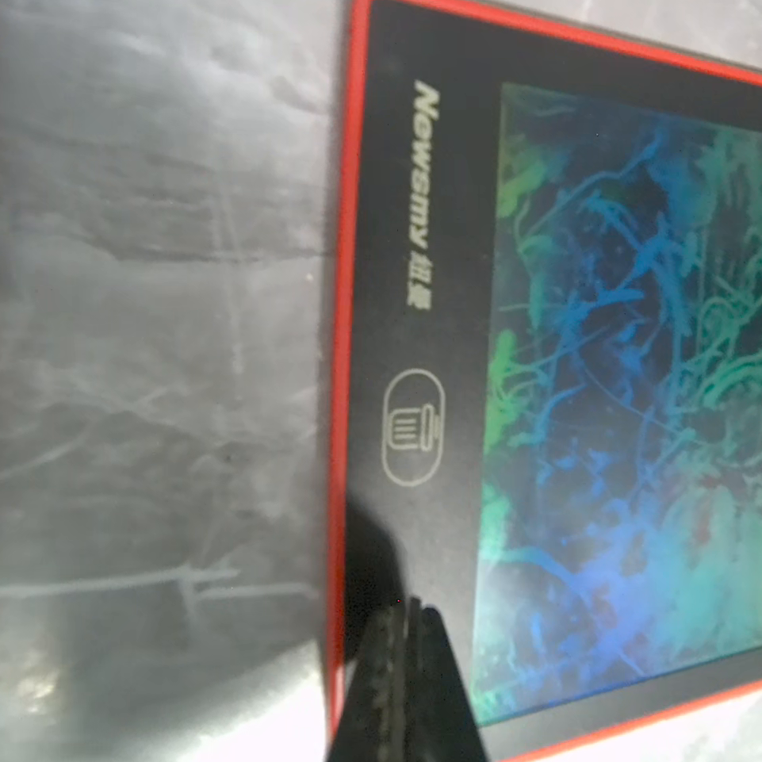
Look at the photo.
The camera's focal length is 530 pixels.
Query: What's your best estimate of how long the printed circular button symbol at (417, 395) is? Use m. A rough figure will do. Answer in JSON.
Result: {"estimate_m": 0.02}
Query: will need to grip the printed circular button symbol at (417, 395), how wide is it
Use m. A rough figure will do. Answer in JSON.
Result: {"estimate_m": 0.01}
Query: Give me the range from the camera to the red tablet at (687, 279). Use m. A rough figure will do. Answer in JSON.
Result: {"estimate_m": 0.12}
